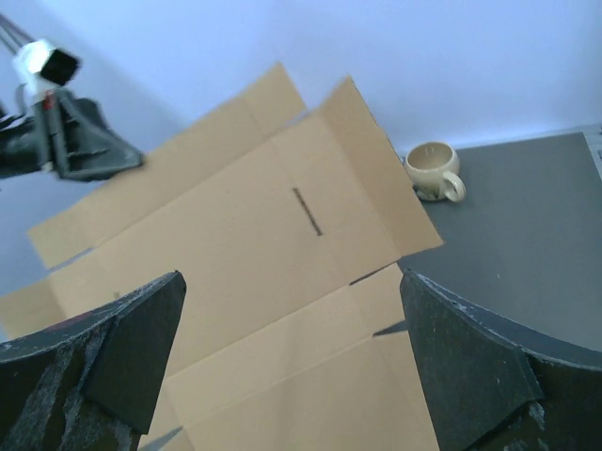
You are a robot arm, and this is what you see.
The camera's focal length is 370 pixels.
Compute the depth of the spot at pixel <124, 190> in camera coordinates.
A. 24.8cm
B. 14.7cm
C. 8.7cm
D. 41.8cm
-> D
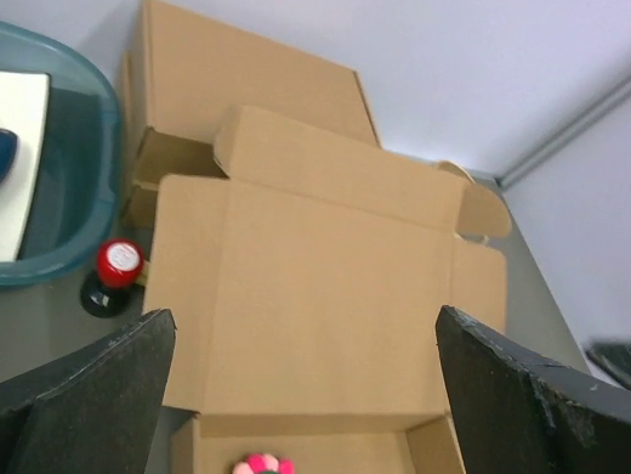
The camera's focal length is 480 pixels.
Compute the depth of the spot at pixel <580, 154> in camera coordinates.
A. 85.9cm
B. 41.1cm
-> A
